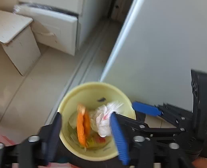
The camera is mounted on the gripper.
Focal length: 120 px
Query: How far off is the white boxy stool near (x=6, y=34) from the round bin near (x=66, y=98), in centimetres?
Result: Approx. 37.4cm
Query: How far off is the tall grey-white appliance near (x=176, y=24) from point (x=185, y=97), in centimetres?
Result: Approx. 27.7cm
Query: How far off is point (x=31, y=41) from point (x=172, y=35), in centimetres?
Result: Approx. 58.1cm
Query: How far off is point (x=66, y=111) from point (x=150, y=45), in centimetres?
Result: Approx. 28.1cm
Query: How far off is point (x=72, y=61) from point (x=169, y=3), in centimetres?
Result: Approx. 58.8cm
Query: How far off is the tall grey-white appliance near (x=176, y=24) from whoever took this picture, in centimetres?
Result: Approx. 18.0cm
